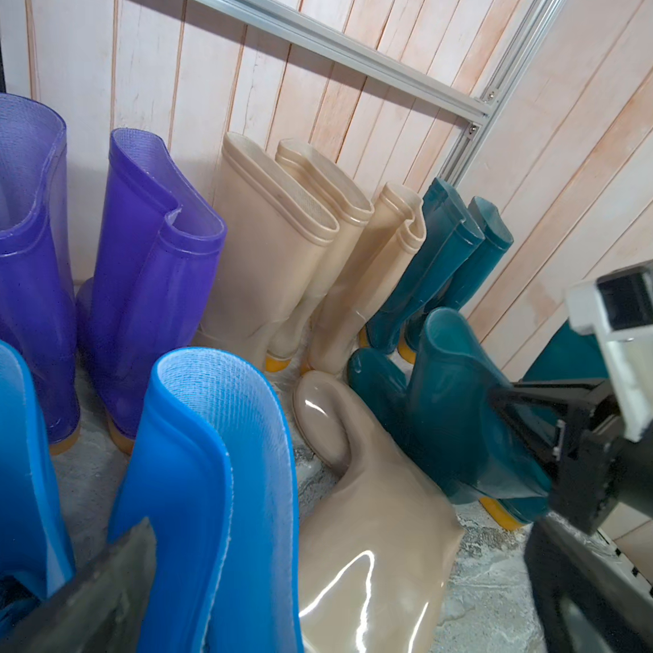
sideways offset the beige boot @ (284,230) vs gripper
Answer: 5.2 centimetres to the left
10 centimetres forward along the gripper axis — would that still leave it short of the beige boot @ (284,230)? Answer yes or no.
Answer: yes
